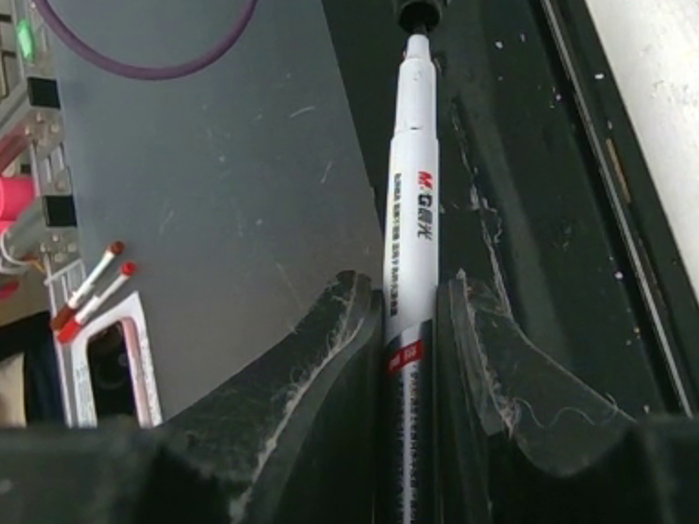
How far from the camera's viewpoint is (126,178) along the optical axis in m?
0.679

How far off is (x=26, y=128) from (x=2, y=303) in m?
0.283

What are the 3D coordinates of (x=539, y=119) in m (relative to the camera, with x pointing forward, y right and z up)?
(0.369, 0.091, 0.068)

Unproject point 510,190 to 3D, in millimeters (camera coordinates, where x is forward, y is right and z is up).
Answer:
(383, 79, 35)

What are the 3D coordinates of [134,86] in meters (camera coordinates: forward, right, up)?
(0.670, -0.178, 0.147)

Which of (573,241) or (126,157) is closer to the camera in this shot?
(573,241)

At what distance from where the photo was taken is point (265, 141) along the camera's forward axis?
53.3 centimetres

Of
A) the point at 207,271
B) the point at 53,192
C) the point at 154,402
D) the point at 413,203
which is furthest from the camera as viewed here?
the point at 53,192

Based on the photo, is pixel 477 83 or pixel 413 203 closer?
pixel 413 203

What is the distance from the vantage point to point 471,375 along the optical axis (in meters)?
0.094

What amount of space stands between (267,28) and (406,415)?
0.445 m

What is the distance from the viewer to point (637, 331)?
33.7 cm

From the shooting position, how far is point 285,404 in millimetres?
86

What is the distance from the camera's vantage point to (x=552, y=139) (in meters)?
0.364

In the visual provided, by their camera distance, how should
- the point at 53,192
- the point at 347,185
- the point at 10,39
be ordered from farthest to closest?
the point at 10,39
the point at 53,192
the point at 347,185

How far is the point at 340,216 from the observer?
1.565 feet

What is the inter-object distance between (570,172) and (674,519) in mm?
345

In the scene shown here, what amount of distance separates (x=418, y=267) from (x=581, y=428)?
71 mm

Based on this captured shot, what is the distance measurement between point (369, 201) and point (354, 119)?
49mm

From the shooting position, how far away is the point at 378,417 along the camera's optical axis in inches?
4.93

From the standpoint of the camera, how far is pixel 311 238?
0.500 meters

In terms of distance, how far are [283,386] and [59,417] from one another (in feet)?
3.001

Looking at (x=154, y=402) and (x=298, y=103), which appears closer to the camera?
(x=298, y=103)
